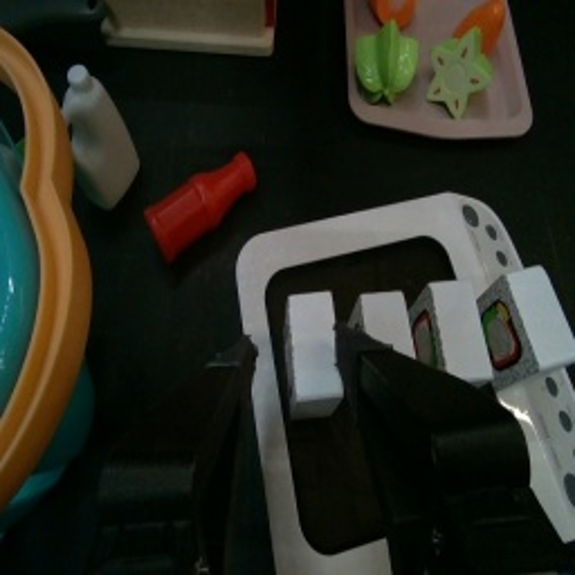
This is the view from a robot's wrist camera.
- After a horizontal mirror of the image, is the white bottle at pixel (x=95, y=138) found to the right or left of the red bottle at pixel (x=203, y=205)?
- Right
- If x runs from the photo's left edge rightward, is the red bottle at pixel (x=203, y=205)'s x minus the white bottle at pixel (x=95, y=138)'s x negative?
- No
